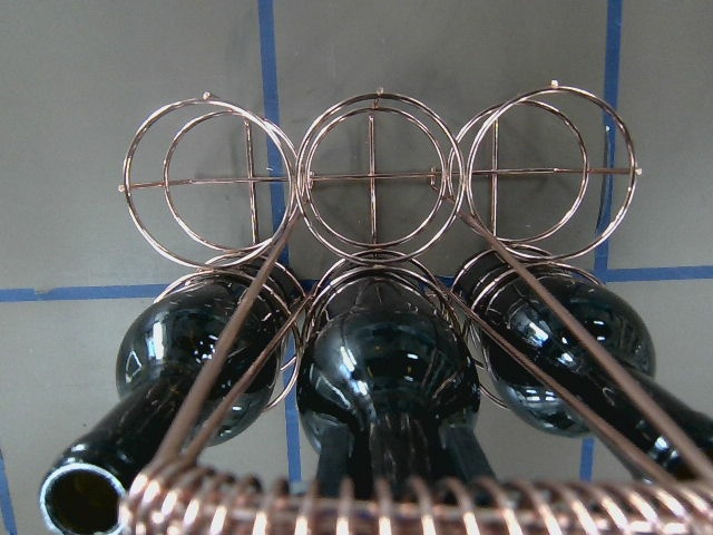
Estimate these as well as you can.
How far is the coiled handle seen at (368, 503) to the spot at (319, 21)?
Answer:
It's about 32.3 centimeters.
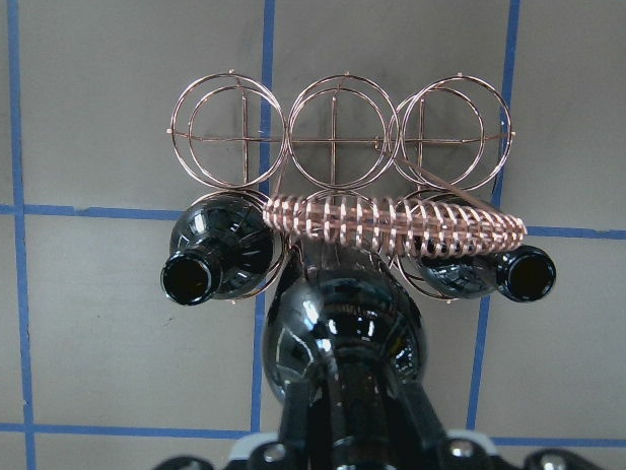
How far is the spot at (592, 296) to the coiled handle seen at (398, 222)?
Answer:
It's about 44.5 centimeters.
